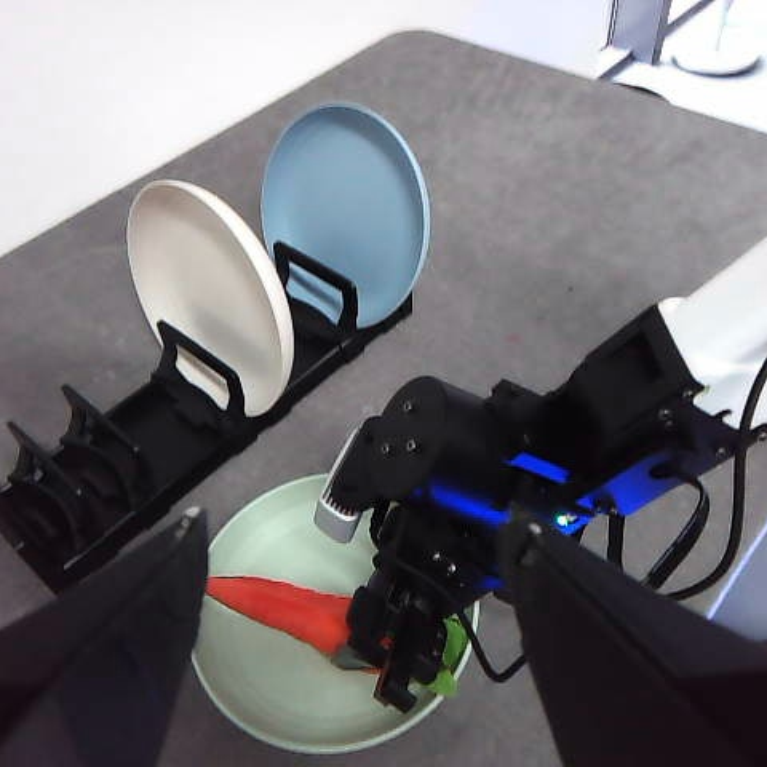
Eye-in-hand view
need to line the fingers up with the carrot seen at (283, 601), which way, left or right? Should be left.
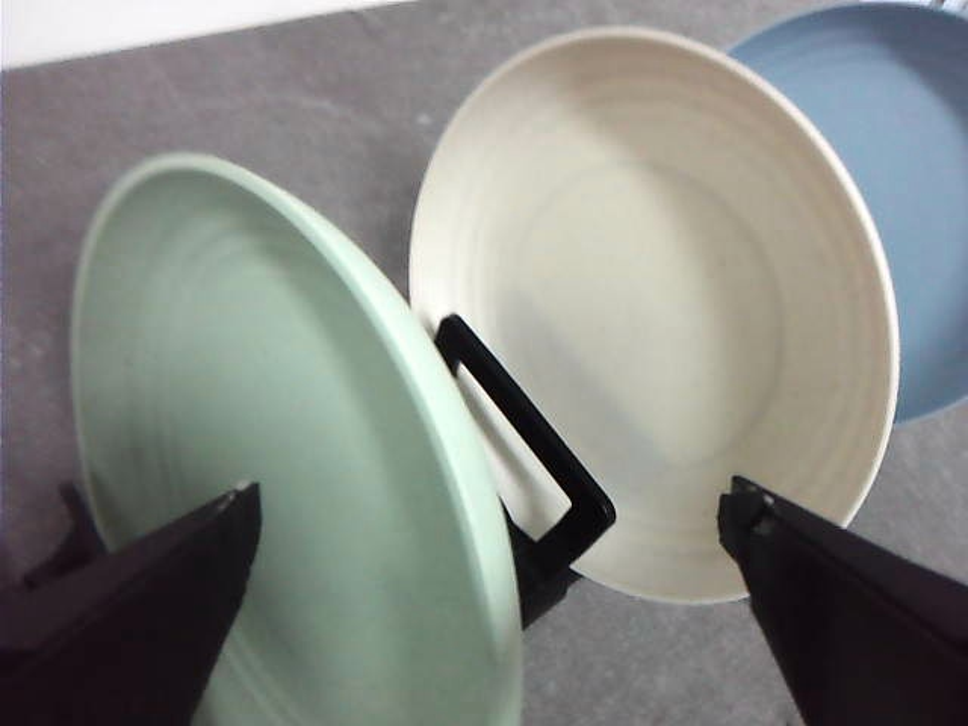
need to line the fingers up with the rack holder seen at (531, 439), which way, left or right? Should be right.
